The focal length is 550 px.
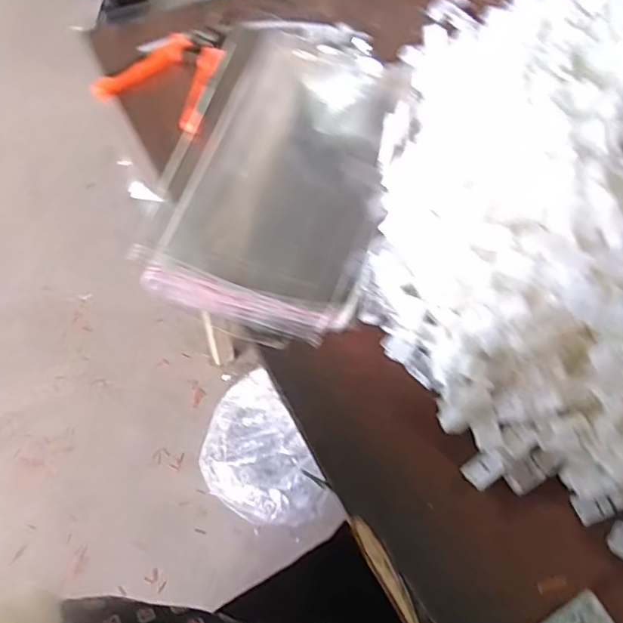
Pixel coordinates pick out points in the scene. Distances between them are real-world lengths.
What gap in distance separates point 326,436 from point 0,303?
109.5cm

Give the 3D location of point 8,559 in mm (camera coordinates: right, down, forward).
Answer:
(-564, 462, 1031)

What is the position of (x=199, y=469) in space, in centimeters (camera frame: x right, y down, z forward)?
(-22.5, 31.9, 111.8)

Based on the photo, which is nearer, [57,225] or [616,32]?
[616,32]

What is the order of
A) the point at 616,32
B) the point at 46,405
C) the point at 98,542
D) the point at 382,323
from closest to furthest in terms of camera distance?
1. the point at 382,323
2. the point at 616,32
3. the point at 98,542
4. the point at 46,405

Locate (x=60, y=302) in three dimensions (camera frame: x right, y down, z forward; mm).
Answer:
(-588, -21, 1299)

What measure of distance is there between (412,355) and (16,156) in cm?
140.8

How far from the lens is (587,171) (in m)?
0.430

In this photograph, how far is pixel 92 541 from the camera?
1056 mm

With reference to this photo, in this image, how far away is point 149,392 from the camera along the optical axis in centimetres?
119.3

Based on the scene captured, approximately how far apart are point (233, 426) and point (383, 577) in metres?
0.715

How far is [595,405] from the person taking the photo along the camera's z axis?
1.330 ft

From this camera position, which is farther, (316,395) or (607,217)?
(316,395)

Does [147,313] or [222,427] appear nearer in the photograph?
[222,427]

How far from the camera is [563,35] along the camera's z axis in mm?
562

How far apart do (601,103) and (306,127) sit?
0.278 m

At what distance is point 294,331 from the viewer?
494mm

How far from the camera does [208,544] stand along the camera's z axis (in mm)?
1085

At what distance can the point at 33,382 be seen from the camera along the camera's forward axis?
1.206 m

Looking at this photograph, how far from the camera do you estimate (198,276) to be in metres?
0.507

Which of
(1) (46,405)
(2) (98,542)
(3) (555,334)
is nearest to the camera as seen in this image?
(3) (555,334)

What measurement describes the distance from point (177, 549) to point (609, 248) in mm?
959

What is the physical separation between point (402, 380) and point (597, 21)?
1.396 feet
